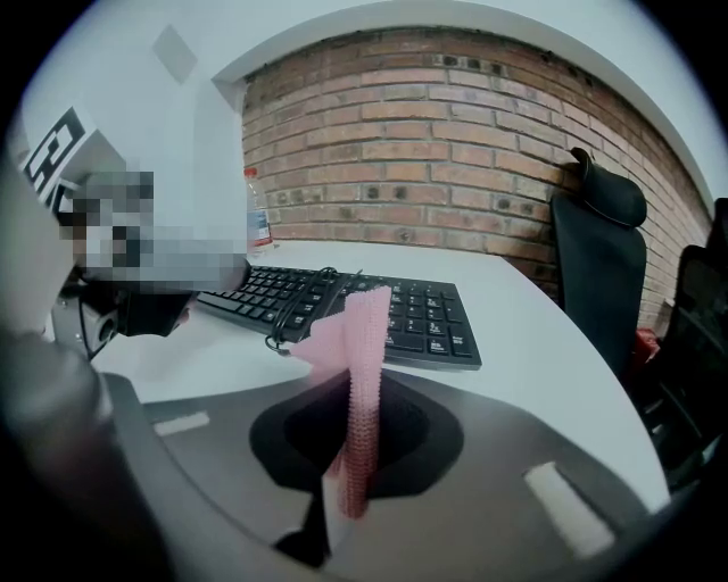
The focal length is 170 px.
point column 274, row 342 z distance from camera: 15.5 cm
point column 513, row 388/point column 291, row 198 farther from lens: point column 291, row 198
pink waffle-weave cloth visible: YES
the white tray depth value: no white tray in view
